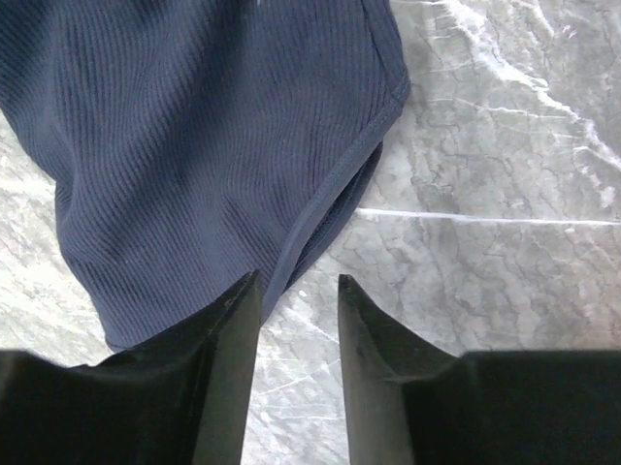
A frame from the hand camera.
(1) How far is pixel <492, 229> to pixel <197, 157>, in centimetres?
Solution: 12.6 centimetres
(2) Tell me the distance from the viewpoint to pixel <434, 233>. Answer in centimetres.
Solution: 18.3 centimetres
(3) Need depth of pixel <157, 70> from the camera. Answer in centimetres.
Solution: 14.5 centimetres
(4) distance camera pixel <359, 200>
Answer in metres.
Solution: 0.175 metres
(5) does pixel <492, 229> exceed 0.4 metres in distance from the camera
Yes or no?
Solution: No
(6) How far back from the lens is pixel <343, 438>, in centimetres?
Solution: 26.1 centimetres
